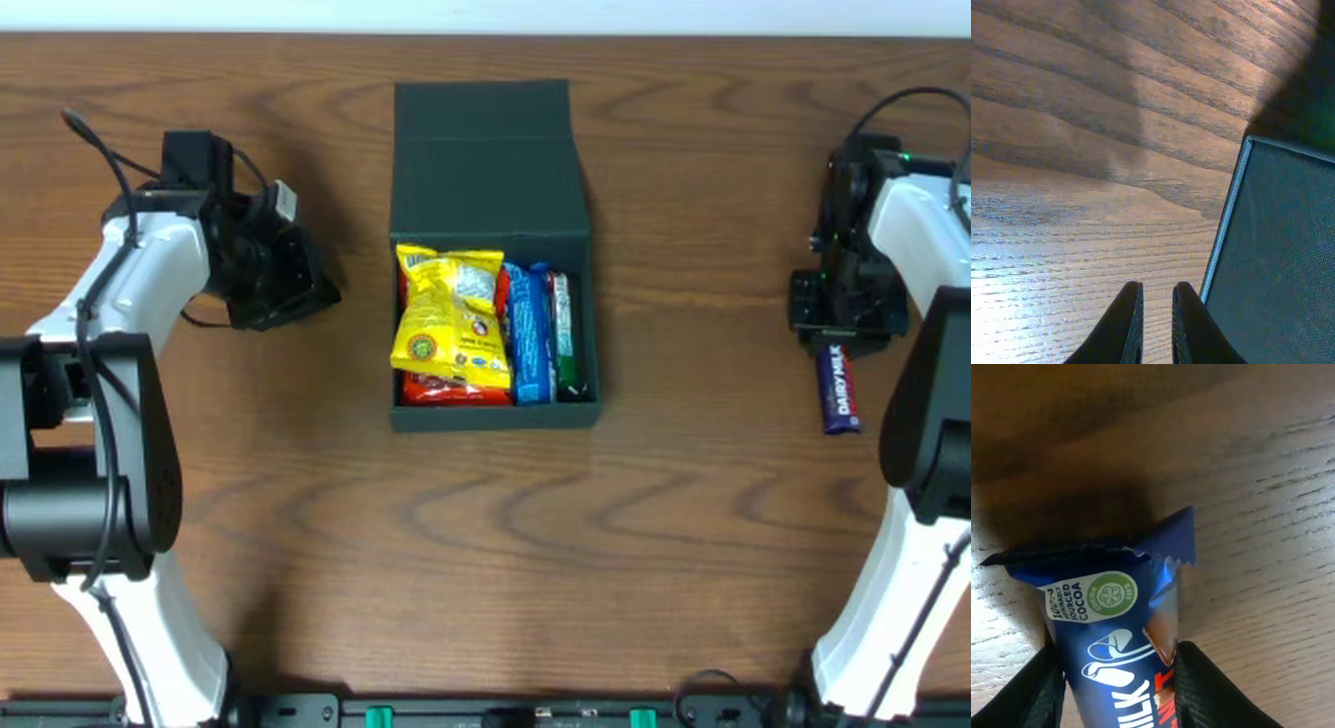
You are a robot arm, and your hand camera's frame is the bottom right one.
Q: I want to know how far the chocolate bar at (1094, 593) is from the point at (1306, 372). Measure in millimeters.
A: ~59 millimeters
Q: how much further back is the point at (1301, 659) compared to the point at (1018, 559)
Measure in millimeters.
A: The gap is 57 millimeters.
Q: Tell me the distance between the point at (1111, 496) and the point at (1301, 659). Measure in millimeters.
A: 98 millimeters or so.
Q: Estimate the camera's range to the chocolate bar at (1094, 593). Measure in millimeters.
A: Somewhere near 68 millimeters.
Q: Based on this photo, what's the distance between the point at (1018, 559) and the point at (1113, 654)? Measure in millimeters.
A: roughly 29 millimeters
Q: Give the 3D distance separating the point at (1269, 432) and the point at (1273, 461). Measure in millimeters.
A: It's about 7 millimeters.
